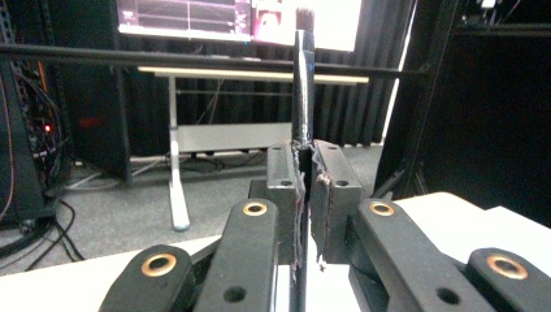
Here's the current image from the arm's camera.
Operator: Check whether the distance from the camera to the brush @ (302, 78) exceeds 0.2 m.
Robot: Nope.
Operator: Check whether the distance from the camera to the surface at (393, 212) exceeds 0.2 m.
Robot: Nope.
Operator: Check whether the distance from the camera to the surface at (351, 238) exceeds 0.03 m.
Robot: Yep.
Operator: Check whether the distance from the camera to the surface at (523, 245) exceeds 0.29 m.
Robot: Yep.
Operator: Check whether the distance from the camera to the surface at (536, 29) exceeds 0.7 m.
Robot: Yep.
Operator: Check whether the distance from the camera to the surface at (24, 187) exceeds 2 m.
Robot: Nope.
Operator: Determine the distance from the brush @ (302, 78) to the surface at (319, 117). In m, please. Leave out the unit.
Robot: 2.321
